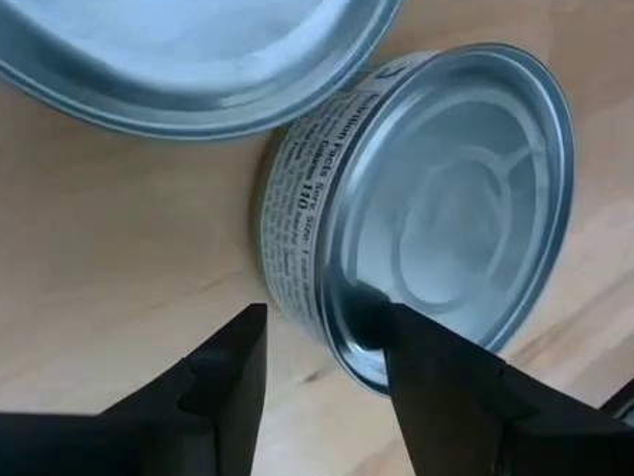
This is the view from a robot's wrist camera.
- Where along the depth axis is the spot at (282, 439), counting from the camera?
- The camera sees the spot at (282, 439) at a depth of 5.7 inches.
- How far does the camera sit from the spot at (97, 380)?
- The camera is separated from the spot at (97, 380) by 4.1 inches.
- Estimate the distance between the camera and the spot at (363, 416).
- From the viewpoint of this photo, the spot at (363, 416) is 6.4 inches away.
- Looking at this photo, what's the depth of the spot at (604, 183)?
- In this image, the depth of the spot at (604, 183) is roughly 8.1 inches.
